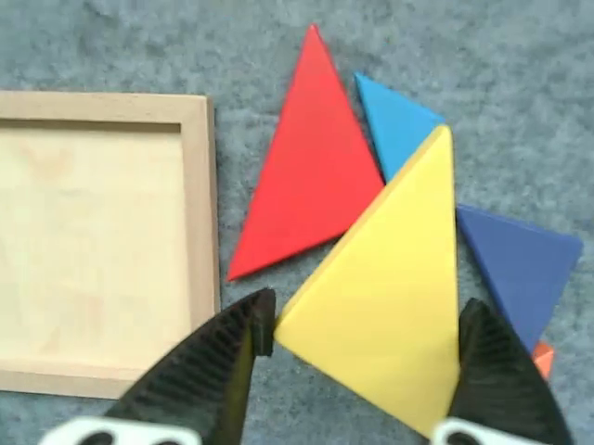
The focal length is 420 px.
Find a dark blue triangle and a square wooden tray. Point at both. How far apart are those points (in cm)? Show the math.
Dark blue triangle: at (526, 261), depth ≈ 14.6 cm
Square wooden tray: at (109, 252), depth ≈ 16.7 cm
Difference in the image plane ≈ 15.5 cm
Depth difference = 16.7 - 14.6 = 2.1 cm
Straight-line distance = √(difference in the image plane² + depth difference²) = √(15.5² + 2.1²) = 15.6 cm
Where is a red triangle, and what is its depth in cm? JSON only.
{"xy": [320, 178], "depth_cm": 14.8}
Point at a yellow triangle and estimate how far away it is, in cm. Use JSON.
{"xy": [372, 319], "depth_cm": 11.5}
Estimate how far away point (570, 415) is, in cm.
16.8
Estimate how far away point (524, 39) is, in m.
0.14
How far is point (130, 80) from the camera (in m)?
0.15
